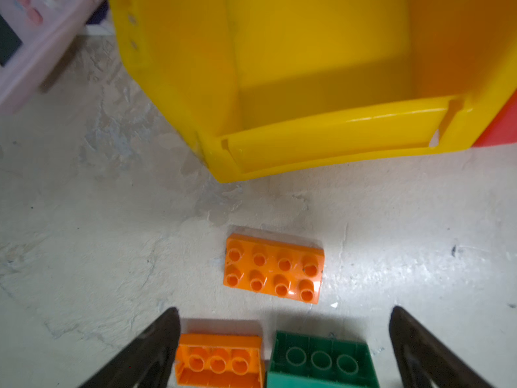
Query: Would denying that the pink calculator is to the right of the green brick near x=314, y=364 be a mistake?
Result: no
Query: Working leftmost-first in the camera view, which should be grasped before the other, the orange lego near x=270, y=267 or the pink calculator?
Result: the pink calculator
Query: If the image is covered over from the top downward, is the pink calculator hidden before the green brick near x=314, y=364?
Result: yes
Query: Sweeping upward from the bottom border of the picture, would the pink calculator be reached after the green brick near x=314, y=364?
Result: yes
